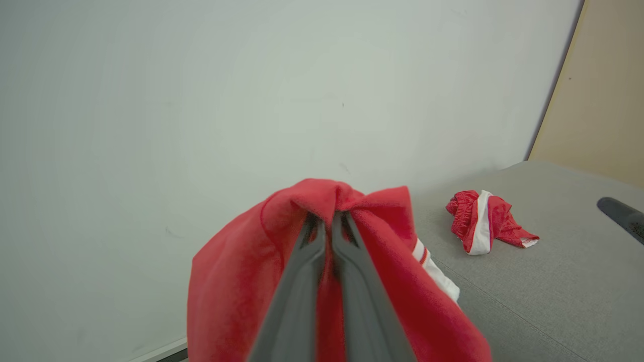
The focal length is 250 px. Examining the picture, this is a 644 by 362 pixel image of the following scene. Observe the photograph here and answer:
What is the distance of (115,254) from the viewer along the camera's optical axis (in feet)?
1.425

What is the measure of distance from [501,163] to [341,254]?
5.090 ft

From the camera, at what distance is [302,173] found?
59.9 cm

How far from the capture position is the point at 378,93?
63.6cm

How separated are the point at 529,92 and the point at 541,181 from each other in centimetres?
60.2

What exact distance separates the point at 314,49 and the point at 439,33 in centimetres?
41.0

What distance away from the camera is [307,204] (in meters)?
0.092

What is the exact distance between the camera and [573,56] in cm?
107.5

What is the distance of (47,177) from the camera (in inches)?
13.49

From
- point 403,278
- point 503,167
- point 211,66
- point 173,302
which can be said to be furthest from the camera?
point 503,167

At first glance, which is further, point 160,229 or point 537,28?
point 537,28

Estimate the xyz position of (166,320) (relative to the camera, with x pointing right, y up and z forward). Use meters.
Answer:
(-0.354, -0.294, 0.545)

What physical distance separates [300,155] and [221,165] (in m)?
0.177

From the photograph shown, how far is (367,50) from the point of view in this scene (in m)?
0.567

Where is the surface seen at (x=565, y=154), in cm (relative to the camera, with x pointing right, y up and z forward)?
(122.0, 18.7, 118.5)

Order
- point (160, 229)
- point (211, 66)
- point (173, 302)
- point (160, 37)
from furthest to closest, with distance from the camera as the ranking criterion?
point (173, 302)
point (160, 229)
point (211, 66)
point (160, 37)

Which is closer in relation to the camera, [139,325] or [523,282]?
[523,282]

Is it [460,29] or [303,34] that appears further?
[460,29]

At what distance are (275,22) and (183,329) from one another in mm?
697

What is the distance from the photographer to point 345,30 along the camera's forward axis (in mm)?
519

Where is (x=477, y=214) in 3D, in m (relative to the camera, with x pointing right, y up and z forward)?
(0.317, -0.047, 0.497)

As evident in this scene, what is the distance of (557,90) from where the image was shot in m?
1.169

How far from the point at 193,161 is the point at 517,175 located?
3.361ft
